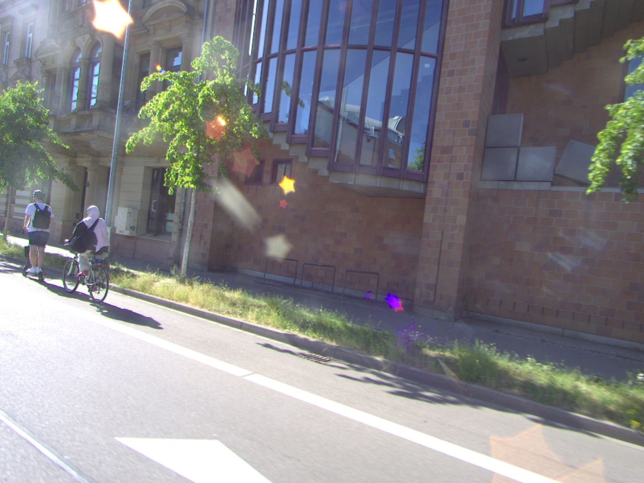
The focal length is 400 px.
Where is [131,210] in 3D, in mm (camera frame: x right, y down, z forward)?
(-7287, -1124, 15248)

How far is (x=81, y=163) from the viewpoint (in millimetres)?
18061

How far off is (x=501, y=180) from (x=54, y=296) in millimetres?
10216

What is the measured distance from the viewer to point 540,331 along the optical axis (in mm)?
9150

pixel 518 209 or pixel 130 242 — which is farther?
pixel 130 242

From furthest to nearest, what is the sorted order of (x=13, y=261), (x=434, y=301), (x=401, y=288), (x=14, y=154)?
(x=14, y=154), (x=13, y=261), (x=401, y=288), (x=434, y=301)

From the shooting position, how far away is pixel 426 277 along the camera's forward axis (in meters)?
9.66

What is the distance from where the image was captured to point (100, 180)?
17433mm

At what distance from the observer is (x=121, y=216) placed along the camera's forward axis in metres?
15.6

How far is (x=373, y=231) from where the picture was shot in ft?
38.0

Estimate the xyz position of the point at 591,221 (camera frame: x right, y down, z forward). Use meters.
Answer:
(5.97, -0.43, 8.78)

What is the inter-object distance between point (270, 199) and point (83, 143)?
9.10 metres

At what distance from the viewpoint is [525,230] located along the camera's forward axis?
948cm

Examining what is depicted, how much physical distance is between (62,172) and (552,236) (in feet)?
55.1

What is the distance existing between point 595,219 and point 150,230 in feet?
48.0

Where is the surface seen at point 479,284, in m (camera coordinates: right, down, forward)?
(3.97, 1.05, 9.92)

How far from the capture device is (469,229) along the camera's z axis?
31.7 feet

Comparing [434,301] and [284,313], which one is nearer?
[284,313]

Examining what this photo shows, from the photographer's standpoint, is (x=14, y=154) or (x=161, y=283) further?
(x=14, y=154)

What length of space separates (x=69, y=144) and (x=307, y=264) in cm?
1146

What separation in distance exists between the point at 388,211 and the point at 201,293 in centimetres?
560

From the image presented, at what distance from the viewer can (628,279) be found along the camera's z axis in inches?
330

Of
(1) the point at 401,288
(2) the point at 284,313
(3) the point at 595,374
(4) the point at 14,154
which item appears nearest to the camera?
(3) the point at 595,374
